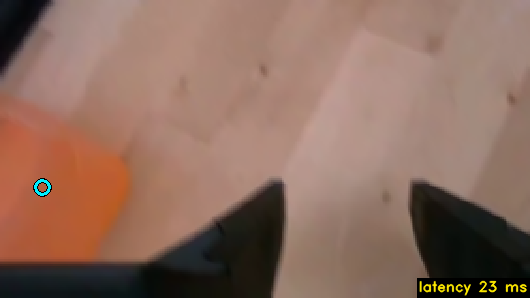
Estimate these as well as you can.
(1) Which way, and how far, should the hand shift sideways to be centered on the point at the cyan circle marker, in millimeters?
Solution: 125 millimeters left.
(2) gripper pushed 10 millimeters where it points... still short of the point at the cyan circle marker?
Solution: Yep.
